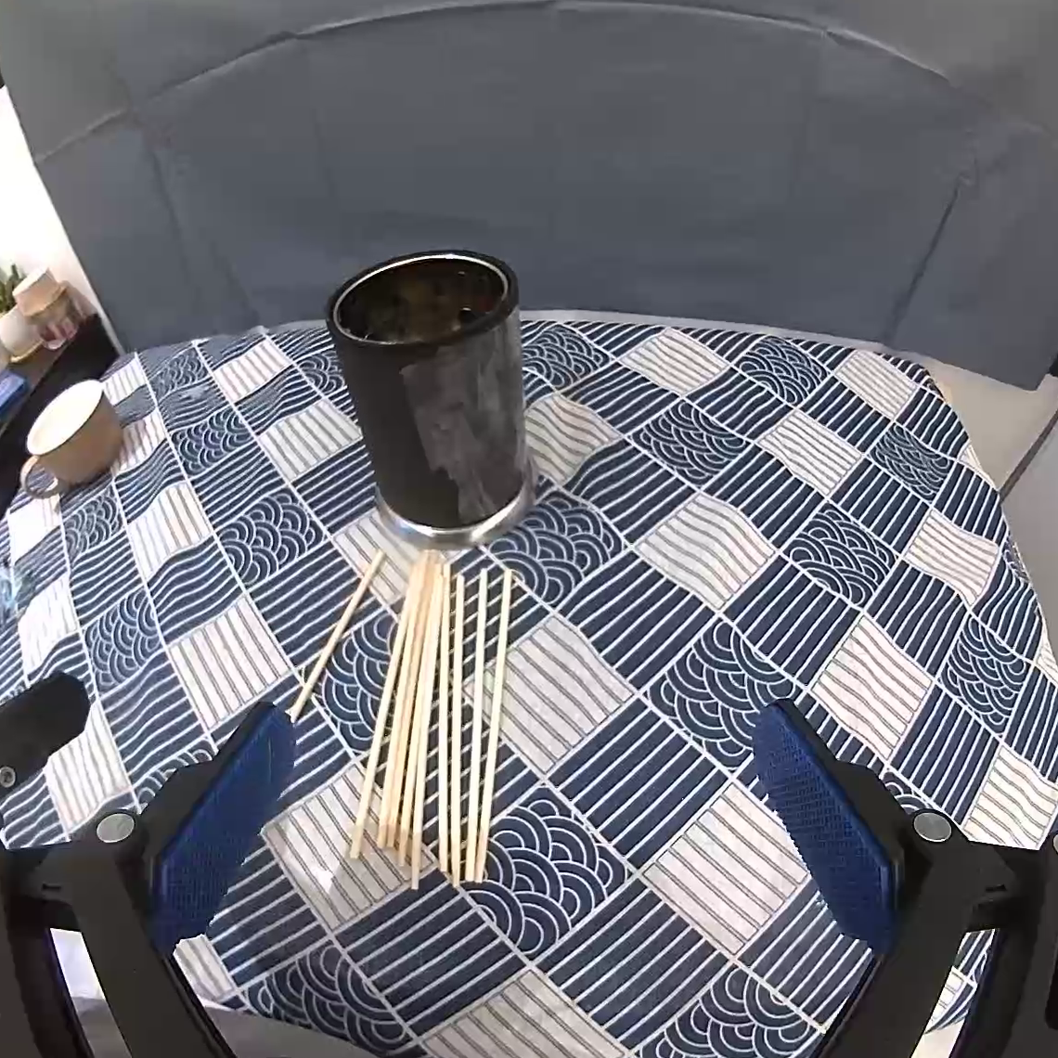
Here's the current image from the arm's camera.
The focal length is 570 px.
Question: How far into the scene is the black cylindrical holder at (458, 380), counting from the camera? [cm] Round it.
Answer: It's roughly 28 centimeters from the lens.

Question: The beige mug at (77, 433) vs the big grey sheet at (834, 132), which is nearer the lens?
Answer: The big grey sheet, it seems.

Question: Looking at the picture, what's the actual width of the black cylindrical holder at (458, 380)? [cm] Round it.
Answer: Best guess: 9 centimeters.

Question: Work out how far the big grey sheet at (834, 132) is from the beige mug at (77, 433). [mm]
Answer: 719 millimeters or so.

